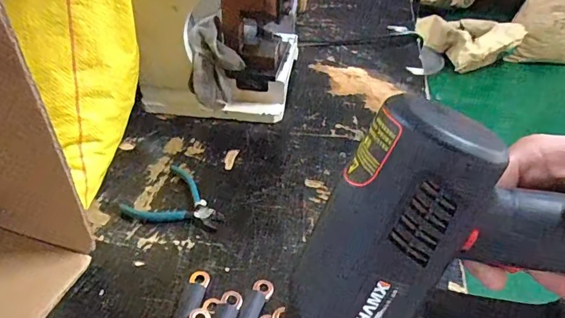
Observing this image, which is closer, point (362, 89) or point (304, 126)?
point (304, 126)

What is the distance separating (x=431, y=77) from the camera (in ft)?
7.76

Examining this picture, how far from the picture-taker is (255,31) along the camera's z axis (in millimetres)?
655

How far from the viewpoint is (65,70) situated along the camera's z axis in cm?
46.5

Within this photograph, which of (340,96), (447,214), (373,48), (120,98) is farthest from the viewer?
(373,48)

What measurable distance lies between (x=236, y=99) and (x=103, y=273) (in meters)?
0.33

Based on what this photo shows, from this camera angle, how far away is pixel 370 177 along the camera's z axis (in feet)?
0.67

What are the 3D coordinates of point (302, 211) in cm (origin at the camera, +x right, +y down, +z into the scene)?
(2.3, 6.1, 51.2)

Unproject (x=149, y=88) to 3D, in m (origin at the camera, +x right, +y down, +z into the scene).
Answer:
(-0.200, -0.106, 0.664)

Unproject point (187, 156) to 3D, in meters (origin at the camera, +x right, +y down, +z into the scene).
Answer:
(-0.128, -0.004, 0.590)

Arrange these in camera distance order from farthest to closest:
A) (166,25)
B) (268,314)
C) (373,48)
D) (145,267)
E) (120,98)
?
(373,48)
(166,25)
(120,98)
(145,267)
(268,314)

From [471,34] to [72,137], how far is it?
2.40m

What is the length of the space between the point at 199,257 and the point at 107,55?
0.25 meters

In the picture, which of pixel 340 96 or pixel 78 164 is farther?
pixel 340 96

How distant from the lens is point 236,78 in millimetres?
656

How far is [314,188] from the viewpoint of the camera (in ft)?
1.78

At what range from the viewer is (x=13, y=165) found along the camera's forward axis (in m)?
0.48

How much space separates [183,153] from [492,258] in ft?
1.47

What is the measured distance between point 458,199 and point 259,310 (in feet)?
0.86

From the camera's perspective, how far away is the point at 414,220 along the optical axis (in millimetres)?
200

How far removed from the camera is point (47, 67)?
1.491 ft

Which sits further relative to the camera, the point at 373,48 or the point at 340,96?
the point at 373,48

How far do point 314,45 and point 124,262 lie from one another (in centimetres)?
55.6
